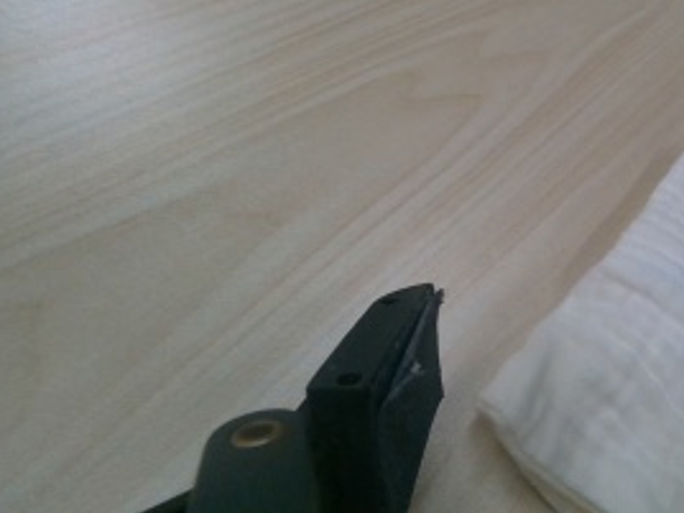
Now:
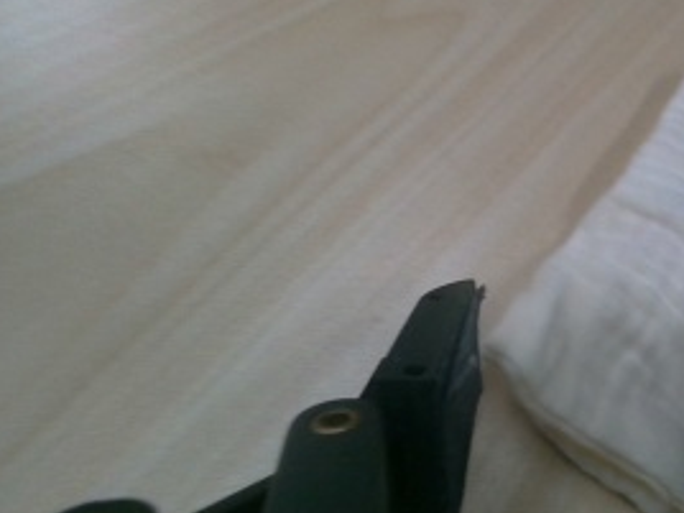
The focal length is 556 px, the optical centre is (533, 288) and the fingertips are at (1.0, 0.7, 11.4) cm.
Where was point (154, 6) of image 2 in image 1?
[217, 84]
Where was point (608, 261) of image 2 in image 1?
[593, 326]
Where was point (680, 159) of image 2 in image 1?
[663, 237]
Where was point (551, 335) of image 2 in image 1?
[538, 390]
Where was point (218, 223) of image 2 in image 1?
[255, 274]
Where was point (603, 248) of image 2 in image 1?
[590, 314]
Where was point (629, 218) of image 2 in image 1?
[614, 288]
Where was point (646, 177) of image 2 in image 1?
[632, 252]
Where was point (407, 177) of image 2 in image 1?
[421, 241]
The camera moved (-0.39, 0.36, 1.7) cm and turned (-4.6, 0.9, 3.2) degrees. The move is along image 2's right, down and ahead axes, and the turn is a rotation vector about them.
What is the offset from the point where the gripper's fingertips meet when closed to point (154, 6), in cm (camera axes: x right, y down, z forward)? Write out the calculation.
Same point in image 1: (217, 84)
Lens distortion: small
Without the rotation = (217, 84) rotated by (4.6, -0.9, -3.2) degrees = (182, 49)
Shift in y = 49 - 6 = 43 px
Pixels from centre = 49 - 288 = -239 px
Depth = (focal length · move down - pixels from centre · move ahead) / shift = (556 · 0.36 - (-239) · 1.7) / 43 = (200.16 - (-406.3)) / 43 = 606.46 / 43 = 14.1 cm
Right of the camera ≈ -9.7 cm
Down from the camera ≈ -7.3 cm
Offset = (right, down, depth) - fingertips = (-9.7, -7.3, 14.1) - (1.0, 0.7, 11.4) = (-10.7, -8.0, 2.7) cm
Would the fingertips close on that exact spot? no
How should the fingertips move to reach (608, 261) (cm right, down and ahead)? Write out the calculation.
Same point in image 1: (593, 326)
Lens distortion: small
Without the rotation = (593, 326) rotated by (4.6, -0.9, -3.2) degrees = (585, 278)
Shift in x = 585 - 608 = -23 px
Pixels from centre = 585 - 533 = 52 px
Depth = (focal length · move right - pixels from centre · move ahead) / shift = (556 · (-0.39) - 52 · 1.7) / (-23) = (-216.84 - 88.4) / (-23) = -305.24 / (-23) = 13.3 cm
Right of the camera = (x - centre x) · depth / focal length = (608 - 533) · 13.3 / 556 = 1.8 cm
Down from the camera = (y - centre y) · depth / focal length = (261 - 288) · 13.3 / 556 = -0.6 cm
Offset = (right, down, depth) - fingertips = (1.8, -0.6, 13.3) - (1.0, 0.7, 11.4) = (0.8, -1.3, 1.9) cm
Would the fingertips close on that exact spot? no
